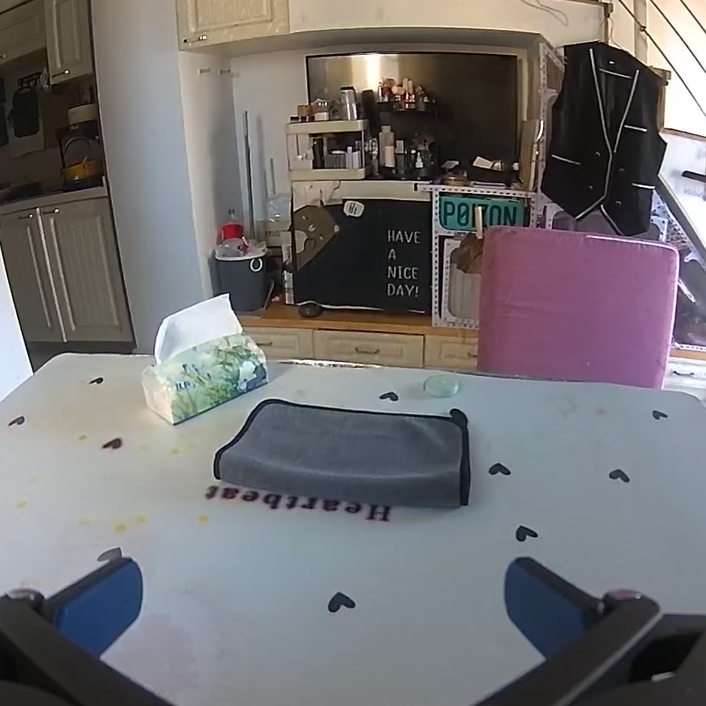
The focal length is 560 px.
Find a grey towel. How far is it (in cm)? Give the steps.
Pixel: (306, 450)
Endpoints: (224, 446), (468, 460)
Size in pixels = √((468 − 224)² + (460 − 446)²) = 244 px
Actual size ≈ 29.8 cm
Depth = focal length × actual size ÷ size in pixels = 560 × 29.8 ÷ 244 = 68.4 cm
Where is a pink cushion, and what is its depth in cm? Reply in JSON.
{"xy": [568, 304], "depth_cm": 186.0}
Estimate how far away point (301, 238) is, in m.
2.330
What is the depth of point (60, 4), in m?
1.804
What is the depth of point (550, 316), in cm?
189.2
